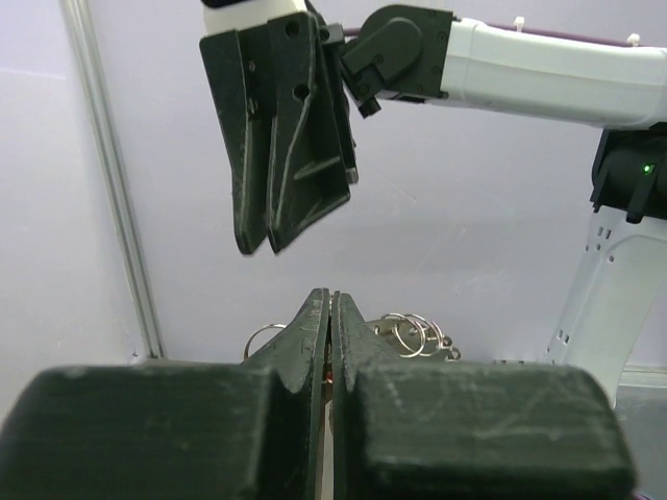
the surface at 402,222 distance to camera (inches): 28
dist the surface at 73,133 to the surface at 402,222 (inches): 25
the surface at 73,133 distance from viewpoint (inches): 29
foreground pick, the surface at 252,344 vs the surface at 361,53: surface at 361,53
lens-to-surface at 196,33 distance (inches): 28
